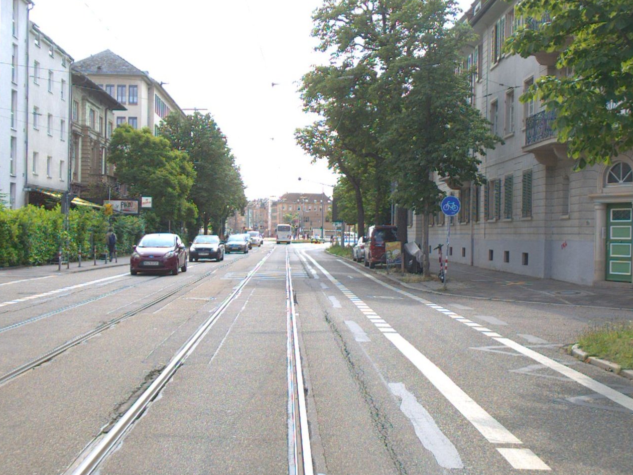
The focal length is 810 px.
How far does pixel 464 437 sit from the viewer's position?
249 inches

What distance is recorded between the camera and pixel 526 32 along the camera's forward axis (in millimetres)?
11229

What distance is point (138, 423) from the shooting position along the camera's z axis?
662cm

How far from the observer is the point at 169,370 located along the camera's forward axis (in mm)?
9060

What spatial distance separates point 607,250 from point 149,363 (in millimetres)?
18567

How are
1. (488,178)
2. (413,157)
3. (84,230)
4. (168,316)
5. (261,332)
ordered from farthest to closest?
(84,230) > (488,178) > (413,157) > (168,316) > (261,332)

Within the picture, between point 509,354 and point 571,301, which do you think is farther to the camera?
point 571,301

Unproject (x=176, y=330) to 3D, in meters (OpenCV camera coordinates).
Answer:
(-2.22, 1.40, 12.84)

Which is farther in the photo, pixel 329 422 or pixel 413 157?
pixel 413 157

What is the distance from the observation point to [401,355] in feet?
34.2

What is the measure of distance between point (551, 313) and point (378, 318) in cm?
459

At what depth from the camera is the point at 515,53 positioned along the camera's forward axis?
12.0m

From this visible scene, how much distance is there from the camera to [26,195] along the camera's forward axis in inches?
2035

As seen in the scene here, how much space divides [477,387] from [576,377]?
1643mm

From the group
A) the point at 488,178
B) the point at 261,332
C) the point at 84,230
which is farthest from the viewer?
the point at 84,230

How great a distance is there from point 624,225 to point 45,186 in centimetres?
4197

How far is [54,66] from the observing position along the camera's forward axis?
5783cm

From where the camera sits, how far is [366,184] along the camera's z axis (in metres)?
52.1

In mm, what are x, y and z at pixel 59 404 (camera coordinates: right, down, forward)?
(-2279, 1414, 7164)

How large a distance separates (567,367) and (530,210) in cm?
2136

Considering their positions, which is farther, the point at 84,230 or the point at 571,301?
the point at 84,230

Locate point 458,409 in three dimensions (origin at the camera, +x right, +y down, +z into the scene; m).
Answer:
(1.26, 1.45, 7.19)

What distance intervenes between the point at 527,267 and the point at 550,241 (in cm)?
222
